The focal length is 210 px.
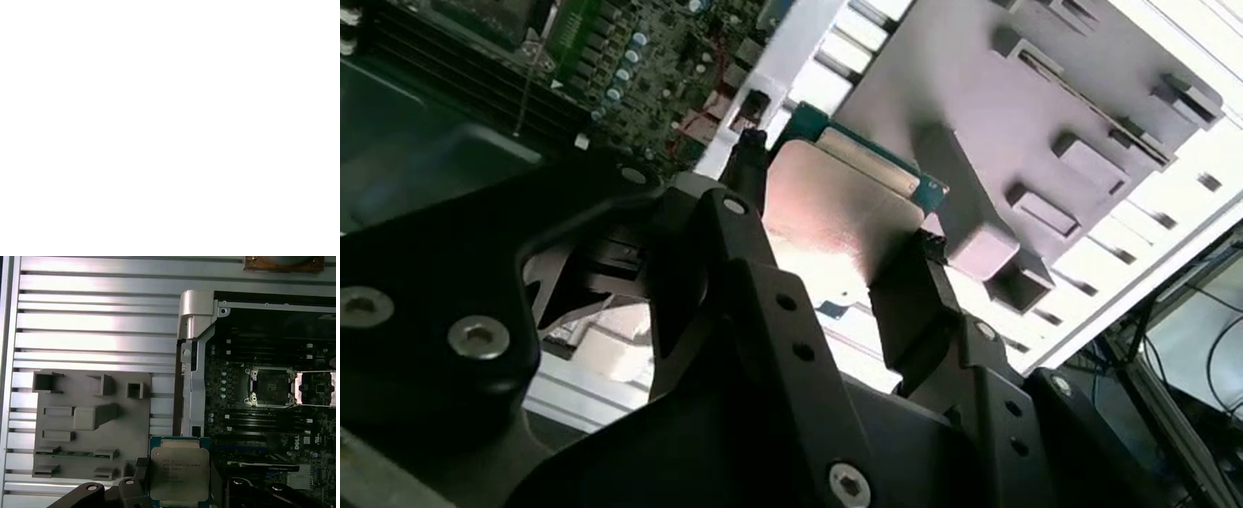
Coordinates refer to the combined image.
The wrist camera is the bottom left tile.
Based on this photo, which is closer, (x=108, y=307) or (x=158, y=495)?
(x=158, y=495)

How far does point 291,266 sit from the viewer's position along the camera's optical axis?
40.9 cm

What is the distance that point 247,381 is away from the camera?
0.384 metres

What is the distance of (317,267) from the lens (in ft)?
1.344

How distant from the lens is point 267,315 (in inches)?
10.23

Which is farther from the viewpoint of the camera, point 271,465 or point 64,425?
point 64,425

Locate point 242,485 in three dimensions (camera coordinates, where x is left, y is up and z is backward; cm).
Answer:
(-4.1, -5.5, -11.1)

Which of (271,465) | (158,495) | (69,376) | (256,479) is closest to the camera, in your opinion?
(158,495)

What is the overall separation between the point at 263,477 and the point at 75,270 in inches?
21.36

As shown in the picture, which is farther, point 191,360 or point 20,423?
point 20,423

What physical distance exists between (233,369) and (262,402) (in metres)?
0.081

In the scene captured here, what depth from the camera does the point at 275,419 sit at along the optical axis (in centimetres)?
38.1

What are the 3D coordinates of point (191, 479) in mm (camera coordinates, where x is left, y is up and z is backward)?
(-18, -68, -149)

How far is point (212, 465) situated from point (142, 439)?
27.2 centimetres

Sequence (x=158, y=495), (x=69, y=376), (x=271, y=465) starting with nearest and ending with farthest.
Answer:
1. (x=158, y=495)
2. (x=271, y=465)
3. (x=69, y=376)

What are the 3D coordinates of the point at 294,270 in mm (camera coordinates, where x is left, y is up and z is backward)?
(-256, 228, -413)

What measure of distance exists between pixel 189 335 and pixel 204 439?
133mm

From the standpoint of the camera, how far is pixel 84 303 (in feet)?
1.372

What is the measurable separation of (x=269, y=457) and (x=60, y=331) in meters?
0.447

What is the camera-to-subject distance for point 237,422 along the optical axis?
1.250 feet

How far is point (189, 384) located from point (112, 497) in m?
0.168

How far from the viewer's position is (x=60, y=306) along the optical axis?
0.418 metres

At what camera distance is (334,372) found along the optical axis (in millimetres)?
342
